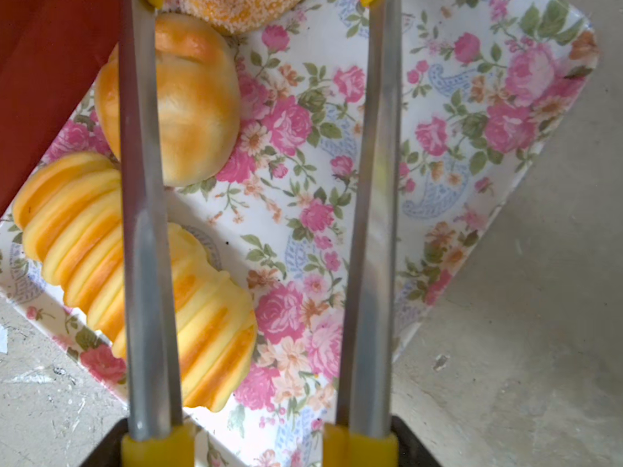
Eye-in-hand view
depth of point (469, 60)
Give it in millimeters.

220 millimeters

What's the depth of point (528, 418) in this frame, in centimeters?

22.1 centimeters

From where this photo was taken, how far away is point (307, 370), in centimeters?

21.0 centimeters

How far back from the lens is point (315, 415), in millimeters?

209 millimeters

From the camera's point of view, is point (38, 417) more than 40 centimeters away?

no

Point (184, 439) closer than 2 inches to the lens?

no

